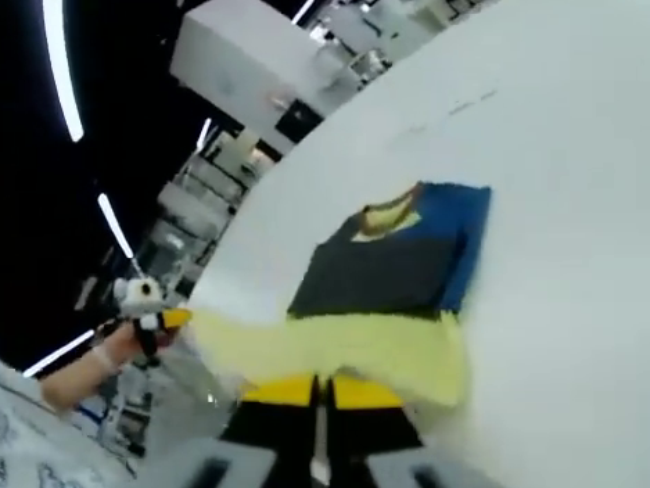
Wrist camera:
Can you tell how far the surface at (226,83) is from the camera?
283.0 cm.
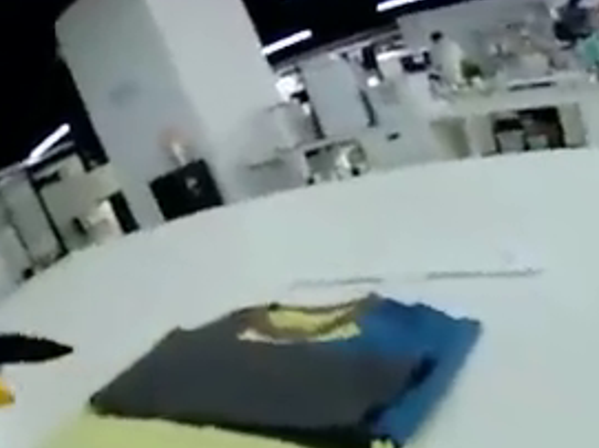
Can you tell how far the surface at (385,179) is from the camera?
105.0 cm.
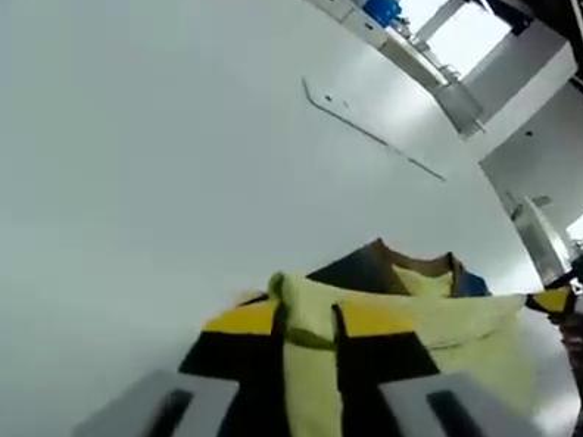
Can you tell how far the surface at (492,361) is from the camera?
23.9 cm.
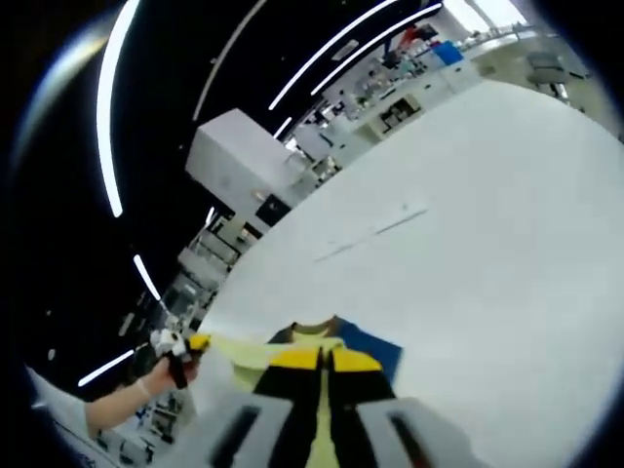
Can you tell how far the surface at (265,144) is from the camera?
292.7 cm.
